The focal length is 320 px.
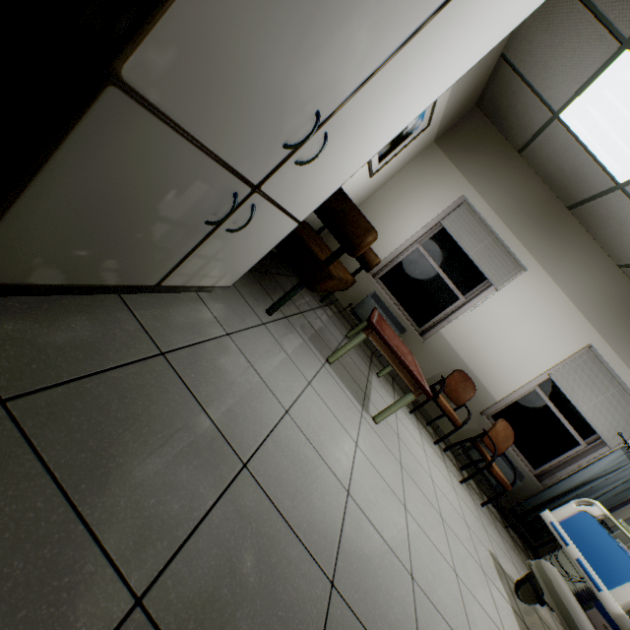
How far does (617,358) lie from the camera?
4285 millimetres

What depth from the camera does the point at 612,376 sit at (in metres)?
4.28

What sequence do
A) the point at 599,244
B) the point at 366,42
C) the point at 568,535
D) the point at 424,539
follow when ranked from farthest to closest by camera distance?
the point at 599,244
the point at 568,535
the point at 424,539
the point at 366,42

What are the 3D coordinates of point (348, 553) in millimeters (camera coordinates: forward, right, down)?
(1266, 136, 959)

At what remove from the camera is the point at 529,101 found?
3.54 m

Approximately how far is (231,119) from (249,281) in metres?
1.75

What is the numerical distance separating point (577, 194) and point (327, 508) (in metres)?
4.70

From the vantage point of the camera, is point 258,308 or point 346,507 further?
point 258,308

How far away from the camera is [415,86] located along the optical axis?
124 centimetres

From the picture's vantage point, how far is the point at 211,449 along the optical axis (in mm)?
1043

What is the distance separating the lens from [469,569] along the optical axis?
2217mm

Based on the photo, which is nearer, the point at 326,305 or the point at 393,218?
the point at 326,305

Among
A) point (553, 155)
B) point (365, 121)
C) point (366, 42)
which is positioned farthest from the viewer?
point (553, 155)

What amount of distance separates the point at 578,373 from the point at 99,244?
5.59m

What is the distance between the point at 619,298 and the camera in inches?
166

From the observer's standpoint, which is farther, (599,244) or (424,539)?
(599,244)

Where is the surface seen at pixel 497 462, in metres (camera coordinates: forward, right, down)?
(4.60, 2.67, 2.15)

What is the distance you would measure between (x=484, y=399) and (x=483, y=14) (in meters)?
4.67

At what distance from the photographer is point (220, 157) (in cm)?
84

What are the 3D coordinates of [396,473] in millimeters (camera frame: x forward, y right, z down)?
(2291, 591, 1156)

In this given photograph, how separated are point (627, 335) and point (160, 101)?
5.82 meters

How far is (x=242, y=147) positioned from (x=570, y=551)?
11.1 ft

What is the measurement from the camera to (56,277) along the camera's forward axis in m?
0.81
